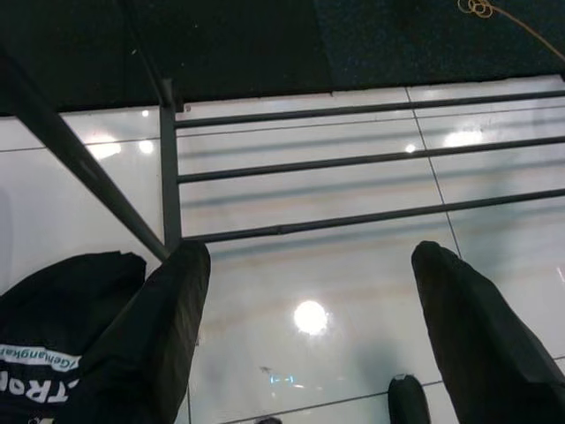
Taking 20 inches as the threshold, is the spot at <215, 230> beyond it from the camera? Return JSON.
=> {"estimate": true}
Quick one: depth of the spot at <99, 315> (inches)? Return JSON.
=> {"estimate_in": 22.4}
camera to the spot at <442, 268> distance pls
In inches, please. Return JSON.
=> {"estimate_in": 3.6}
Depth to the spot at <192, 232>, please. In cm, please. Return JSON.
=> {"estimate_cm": 68.1}
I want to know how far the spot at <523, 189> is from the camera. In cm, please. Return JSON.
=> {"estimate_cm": 77.3}
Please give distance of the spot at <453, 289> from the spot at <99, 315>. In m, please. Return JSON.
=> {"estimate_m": 0.609}
